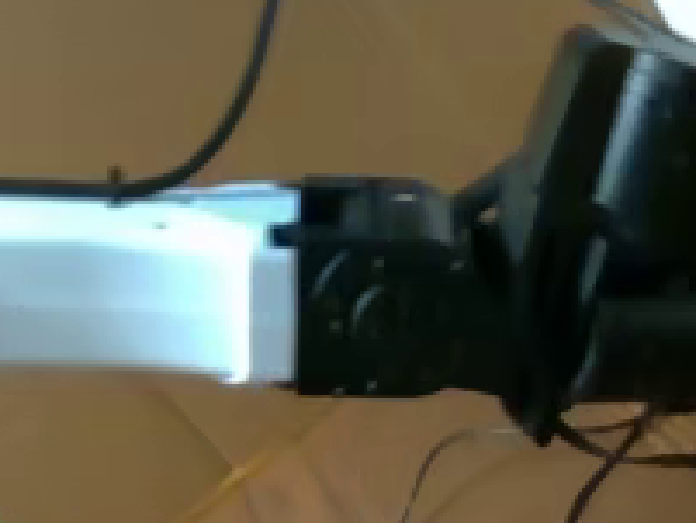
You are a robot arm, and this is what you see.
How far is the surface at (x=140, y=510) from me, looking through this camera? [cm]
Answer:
Roughly 106.8 centimeters from the viewpoint.
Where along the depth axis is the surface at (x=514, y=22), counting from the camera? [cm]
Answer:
Looks like 106.5 centimeters.
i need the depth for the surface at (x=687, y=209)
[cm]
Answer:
It's about 35.1 centimeters away.
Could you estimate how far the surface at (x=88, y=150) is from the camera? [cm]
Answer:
99.7 centimeters.
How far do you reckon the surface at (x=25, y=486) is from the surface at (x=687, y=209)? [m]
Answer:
approx 0.831 meters
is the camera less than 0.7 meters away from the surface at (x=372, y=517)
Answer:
no
